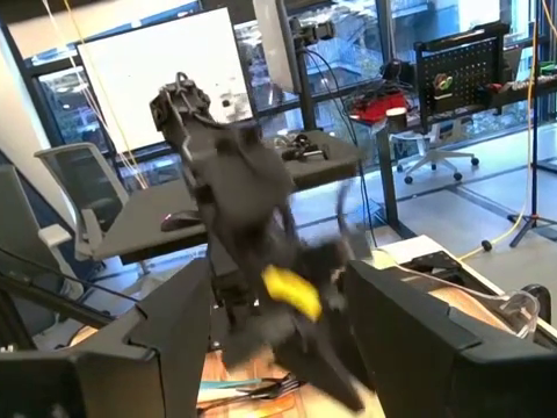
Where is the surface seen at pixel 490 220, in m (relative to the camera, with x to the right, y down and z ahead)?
(1.383, 0.072, 2.556)

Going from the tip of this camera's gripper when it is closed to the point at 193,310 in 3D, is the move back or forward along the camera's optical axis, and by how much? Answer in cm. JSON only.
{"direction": "back", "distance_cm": 3.4}

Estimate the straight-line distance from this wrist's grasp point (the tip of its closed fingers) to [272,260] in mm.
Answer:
204

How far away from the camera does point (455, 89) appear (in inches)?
82.66

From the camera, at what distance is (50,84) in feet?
10.156

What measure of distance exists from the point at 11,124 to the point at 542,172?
4.265 metres

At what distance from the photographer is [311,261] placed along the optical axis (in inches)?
12.37

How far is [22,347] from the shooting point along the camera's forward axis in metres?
0.564

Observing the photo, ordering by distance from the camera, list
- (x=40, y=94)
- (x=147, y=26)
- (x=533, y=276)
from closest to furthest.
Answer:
1. (x=533, y=276)
2. (x=147, y=26)
3. (x=40, y=94)

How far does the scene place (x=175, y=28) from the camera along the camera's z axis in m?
2.821

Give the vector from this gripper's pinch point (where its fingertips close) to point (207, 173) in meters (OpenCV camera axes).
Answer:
(-0.059, -0.046, 0.181)

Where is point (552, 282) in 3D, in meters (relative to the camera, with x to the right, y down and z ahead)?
(1.323, 0.357, 1.900)

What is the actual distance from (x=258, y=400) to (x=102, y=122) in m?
2.947

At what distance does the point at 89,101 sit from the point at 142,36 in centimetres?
74.1

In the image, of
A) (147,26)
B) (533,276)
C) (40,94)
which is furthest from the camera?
(40,94)

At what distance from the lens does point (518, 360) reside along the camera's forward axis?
0.170ft

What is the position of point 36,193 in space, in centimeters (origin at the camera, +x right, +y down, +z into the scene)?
(-191.7, -12.4, 283.5)

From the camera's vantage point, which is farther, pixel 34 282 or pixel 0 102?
pixel 0 102

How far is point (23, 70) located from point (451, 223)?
3569 mm

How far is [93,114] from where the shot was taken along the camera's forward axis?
3193 mm

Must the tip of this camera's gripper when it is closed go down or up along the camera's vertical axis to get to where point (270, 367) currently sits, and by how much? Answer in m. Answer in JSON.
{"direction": "down", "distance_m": 0.218}

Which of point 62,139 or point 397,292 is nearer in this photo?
point 397,292

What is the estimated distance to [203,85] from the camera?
117.48 inches

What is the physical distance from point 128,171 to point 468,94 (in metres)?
2.511

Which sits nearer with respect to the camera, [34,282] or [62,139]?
[34,282]

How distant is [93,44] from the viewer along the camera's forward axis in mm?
2742

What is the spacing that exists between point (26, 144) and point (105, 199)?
148.0 centimetres
